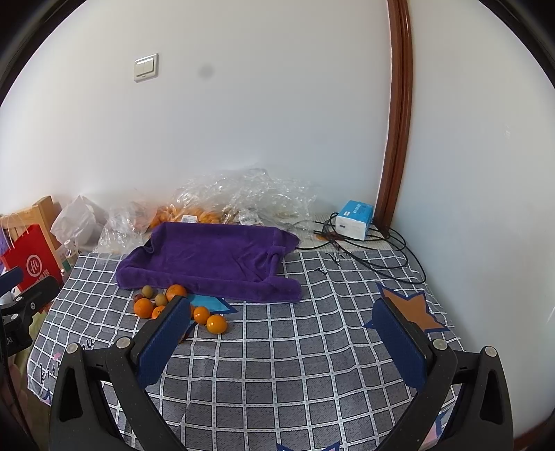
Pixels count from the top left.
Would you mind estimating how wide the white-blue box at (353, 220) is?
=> My estimate is 9 centimeters.
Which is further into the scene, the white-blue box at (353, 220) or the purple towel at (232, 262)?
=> I'd go with the white-blue box.
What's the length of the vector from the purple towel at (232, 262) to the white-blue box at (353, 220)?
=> My estimate is 33 centimeters.
